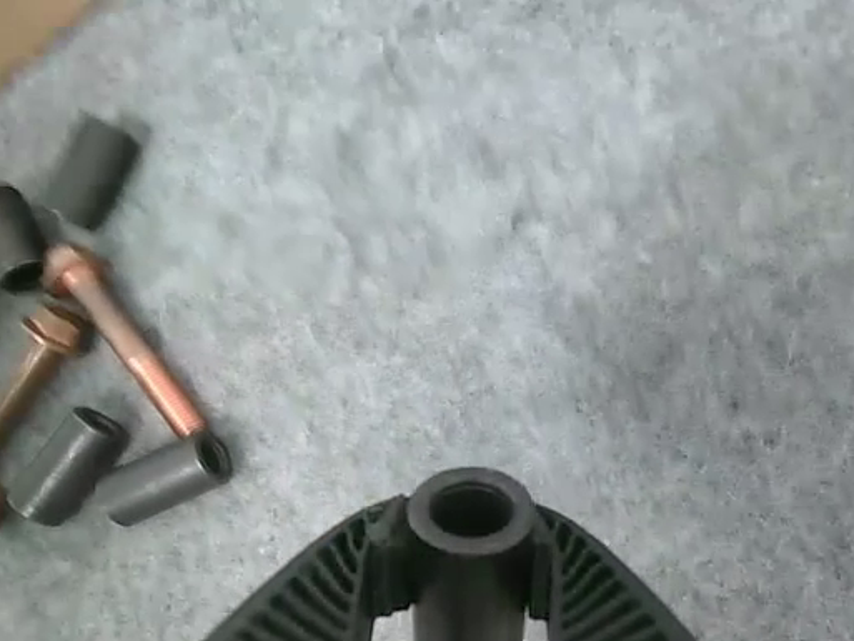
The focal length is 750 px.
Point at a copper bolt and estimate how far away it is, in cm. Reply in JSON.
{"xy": [72, 270], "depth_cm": 23.8}
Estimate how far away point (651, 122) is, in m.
0.221
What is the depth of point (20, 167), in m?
0.265
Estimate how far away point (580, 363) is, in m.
0.215
